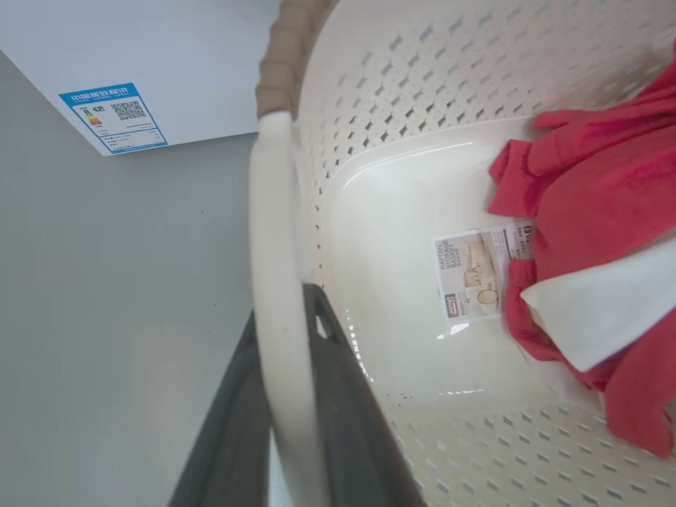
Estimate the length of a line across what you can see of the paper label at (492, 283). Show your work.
True size ≈ 6.4 cm
Endpoints: (481, 229), (499, 316)
Apparent size = √((499 − 481)² + (316 − 229)²) = 89 px
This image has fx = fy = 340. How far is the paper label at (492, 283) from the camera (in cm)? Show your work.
Depth = focal length × true size / apparent size = 340 × 6.4 / 89 = 24.4 cm
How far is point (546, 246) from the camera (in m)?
0.205
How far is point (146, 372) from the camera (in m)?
0.336
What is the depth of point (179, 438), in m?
0.324
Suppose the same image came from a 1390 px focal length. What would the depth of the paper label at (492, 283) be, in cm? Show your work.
Depth = focal length × true size / apparent size = 1390 × 6.4 / 89 = 100.0 cm
